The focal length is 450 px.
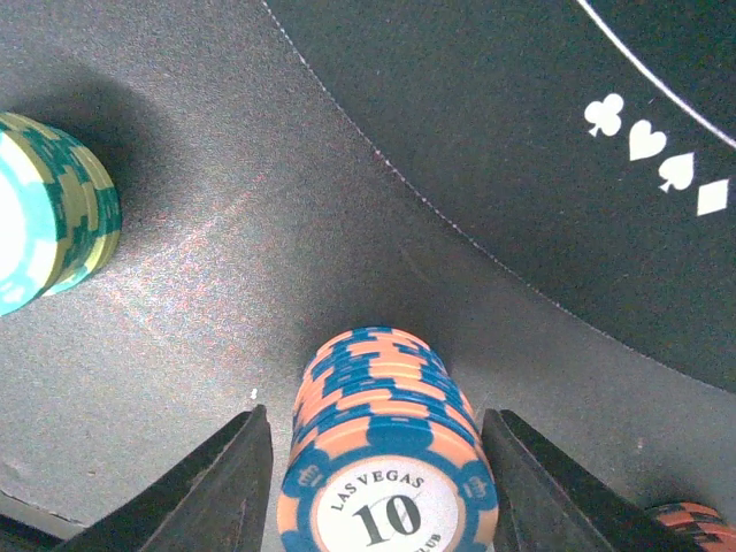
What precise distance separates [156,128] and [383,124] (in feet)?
0.17

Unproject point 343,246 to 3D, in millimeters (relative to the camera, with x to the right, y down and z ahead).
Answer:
(-5, -7, 109)

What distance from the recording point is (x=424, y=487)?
0.251 ft

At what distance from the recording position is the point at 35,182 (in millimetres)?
78

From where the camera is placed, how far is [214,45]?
9.7cm

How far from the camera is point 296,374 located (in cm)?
11.8

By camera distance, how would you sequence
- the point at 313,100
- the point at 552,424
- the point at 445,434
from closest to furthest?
the point at 445,434, the point at 313,100, the point at 552,424

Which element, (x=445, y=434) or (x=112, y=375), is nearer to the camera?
(x=445, y=434)

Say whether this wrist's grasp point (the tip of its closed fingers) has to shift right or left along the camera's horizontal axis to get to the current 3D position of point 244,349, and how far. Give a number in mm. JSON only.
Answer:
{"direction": "left", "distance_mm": 34}

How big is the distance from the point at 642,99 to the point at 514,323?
0.190 ft

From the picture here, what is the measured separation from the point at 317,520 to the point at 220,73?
9.3 centimetres

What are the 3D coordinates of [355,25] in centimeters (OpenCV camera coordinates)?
(-0.2, -5.3, 9.4)

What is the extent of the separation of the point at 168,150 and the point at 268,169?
2.3 centimetres

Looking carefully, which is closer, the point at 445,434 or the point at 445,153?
the point at 445,434

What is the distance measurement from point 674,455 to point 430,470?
91mm

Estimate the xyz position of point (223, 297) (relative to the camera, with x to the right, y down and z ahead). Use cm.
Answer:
(-3.5, 0.5, 11.3)

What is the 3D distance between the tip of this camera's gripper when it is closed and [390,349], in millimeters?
18

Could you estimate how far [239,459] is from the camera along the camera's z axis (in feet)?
0.24

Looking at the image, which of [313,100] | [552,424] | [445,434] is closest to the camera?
[445,434]

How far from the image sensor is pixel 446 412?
0.08m

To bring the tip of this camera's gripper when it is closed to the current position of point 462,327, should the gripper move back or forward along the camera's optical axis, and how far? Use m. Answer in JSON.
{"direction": "forward", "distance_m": 0.019}

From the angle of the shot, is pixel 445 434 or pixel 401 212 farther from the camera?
pixel 401 212

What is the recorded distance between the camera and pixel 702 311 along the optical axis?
0.11 metres

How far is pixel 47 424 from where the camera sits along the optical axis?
123 millimetres

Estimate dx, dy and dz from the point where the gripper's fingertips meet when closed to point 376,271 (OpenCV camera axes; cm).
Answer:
(0.0, -3.5, 1.5)

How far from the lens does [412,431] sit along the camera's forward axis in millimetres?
76
